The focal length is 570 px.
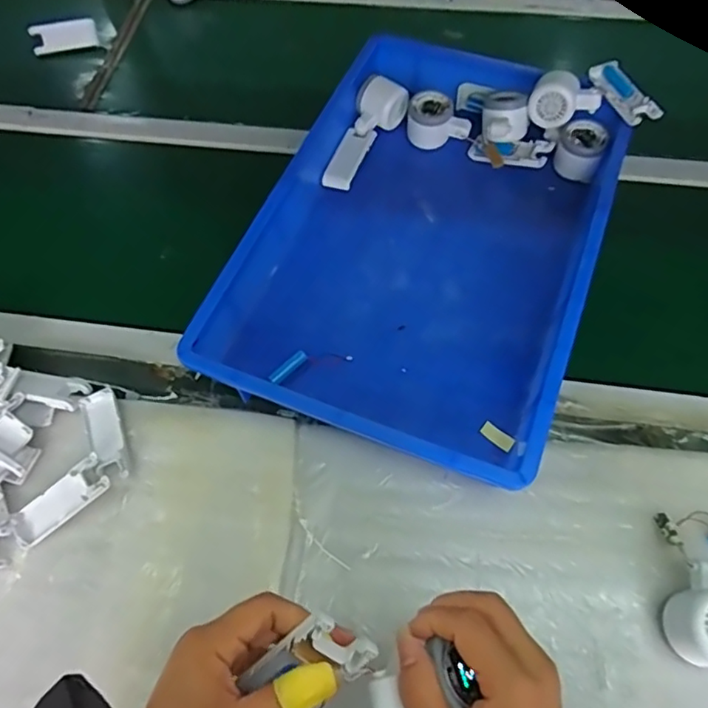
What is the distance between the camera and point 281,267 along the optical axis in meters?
0.688

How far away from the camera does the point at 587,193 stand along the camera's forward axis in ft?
2.318

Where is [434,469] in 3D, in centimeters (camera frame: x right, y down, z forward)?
(8.0, 11.5, 56.3)

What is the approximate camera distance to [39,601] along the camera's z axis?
0.529 m

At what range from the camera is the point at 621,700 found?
47.2cm

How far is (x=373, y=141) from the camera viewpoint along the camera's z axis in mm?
768

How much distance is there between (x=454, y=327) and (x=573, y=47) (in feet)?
1.828

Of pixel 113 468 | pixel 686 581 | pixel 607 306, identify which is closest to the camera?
pixel 686 581

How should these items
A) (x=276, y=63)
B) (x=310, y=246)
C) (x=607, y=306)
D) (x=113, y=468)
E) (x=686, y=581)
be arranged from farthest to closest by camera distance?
1. (x=276, y=63)
2. (x=607, y=306)
3. (x=310, y=246)
4. (x=113, y=468)
5. (x=686, y=581)

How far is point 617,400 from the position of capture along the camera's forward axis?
60.1cm

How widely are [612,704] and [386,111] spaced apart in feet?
2.321

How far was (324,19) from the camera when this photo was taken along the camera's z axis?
3.092 ft

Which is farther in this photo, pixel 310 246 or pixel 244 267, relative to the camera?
pixel 310 246

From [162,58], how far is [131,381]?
598mm

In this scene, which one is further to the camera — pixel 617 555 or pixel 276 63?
pixel 276 63

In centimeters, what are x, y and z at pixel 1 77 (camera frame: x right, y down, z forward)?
(-57.8, -45.3, 92.6)

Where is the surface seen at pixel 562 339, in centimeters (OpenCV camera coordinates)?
(20.6, -1.4, 55.9)

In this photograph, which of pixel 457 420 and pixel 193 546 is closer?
pixel 193 546

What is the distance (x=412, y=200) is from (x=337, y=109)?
0.155 m

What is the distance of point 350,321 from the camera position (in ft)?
2.146

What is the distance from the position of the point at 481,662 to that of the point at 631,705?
0.271 m

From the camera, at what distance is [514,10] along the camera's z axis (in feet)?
2.987

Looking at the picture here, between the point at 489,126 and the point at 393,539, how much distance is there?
1.700ft
